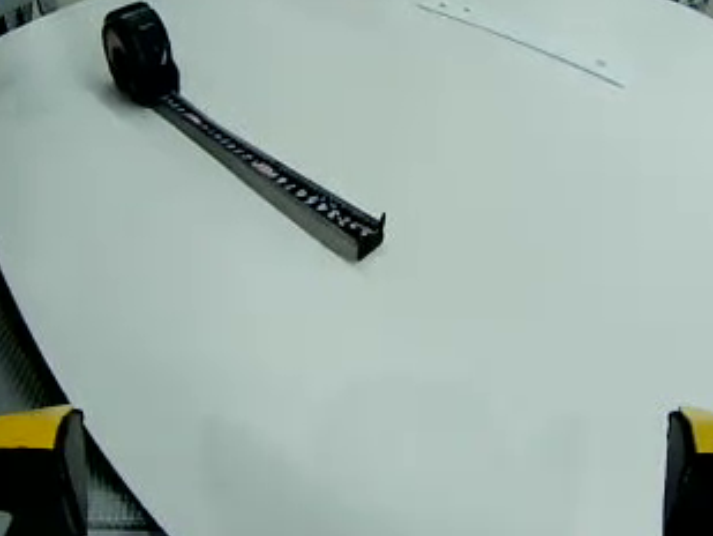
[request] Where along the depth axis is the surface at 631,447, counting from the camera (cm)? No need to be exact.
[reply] about 22 cm
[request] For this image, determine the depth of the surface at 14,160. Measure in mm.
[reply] about 349 mm
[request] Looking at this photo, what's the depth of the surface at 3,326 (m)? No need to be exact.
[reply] about 0.26 m
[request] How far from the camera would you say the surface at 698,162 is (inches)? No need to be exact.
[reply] about 15 in
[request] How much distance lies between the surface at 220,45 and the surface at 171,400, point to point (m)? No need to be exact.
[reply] about 0.41 m
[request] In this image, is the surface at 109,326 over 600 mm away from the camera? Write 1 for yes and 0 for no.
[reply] 0
